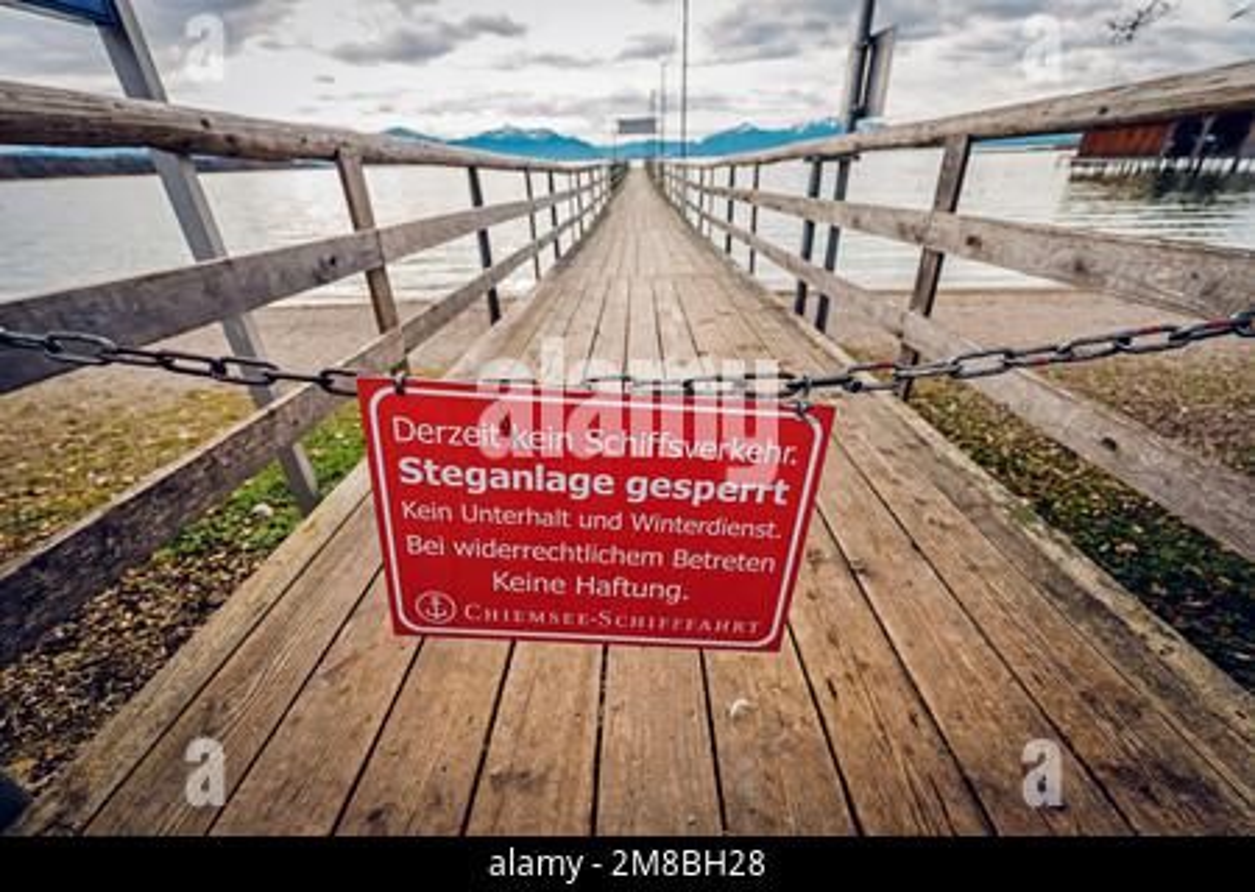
Give me the longest visible dimension of the wooden post at 935,257. Tell me briefly.

Roughly 1.05 meters.

For this image, determine the depth of the wooden post at 935,257. Tell me briefly.

Close to 2.90 meters.

